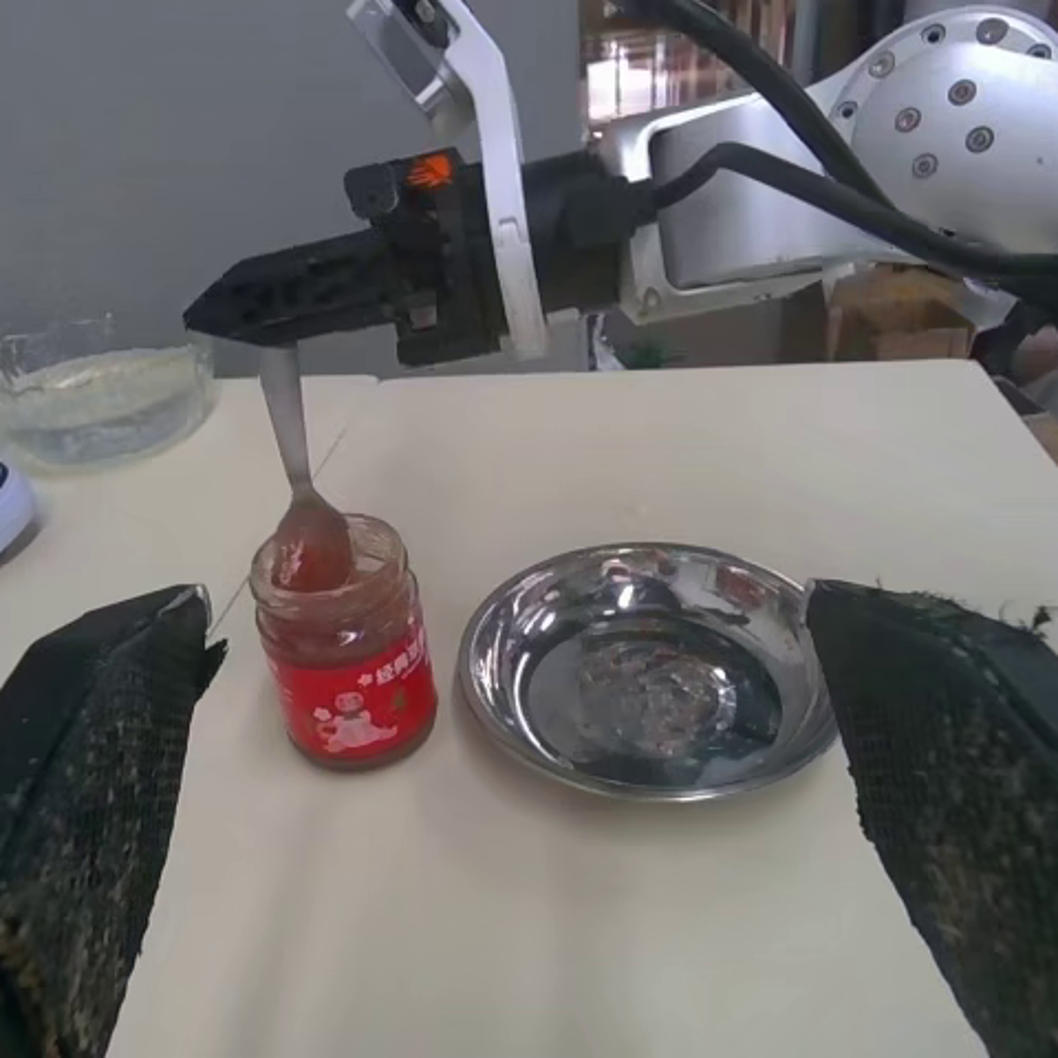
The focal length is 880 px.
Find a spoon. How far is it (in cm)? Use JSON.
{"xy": [314, 538], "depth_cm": 29.9}
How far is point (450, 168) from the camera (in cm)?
22.6
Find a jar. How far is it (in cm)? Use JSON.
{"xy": [349, 651], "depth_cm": 29.0}
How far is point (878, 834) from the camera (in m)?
0.087
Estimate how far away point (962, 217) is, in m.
0.214
